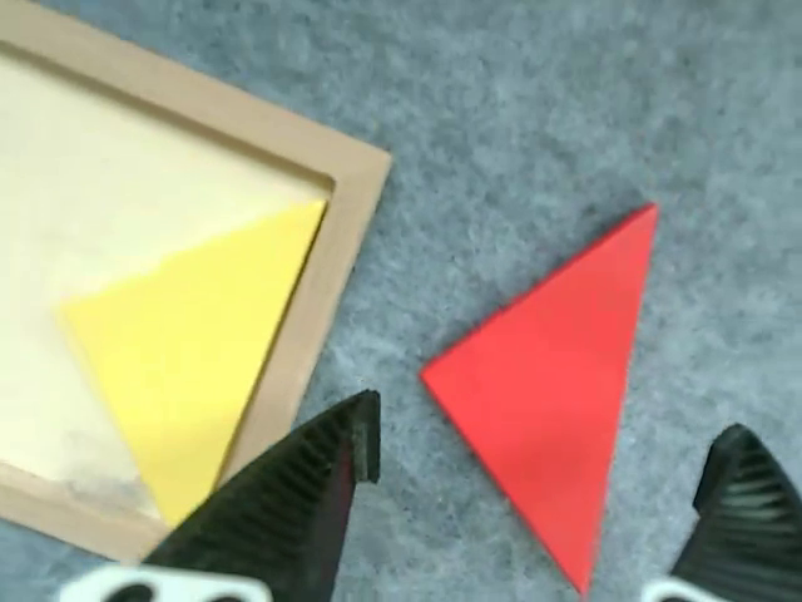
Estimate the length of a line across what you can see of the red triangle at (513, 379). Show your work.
Physical span ≈ 4.7 cm
Edge pixels: (427, 364), (622, 399)
Span in pixels = √((622 − 427)² + (399 − 364)²) = 198 px
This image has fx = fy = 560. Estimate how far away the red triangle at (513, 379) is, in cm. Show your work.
Distance = focal length × physical span / span in pixels = 560 × 4.7 / 198 = 13.3 cm
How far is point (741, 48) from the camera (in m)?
0.130
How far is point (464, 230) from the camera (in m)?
0.139
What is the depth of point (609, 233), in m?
0.132
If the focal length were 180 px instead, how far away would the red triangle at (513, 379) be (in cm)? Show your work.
Distance = focal length × physical span / span in pixels = 180 × 4.7 / 198 = 4.3 cm
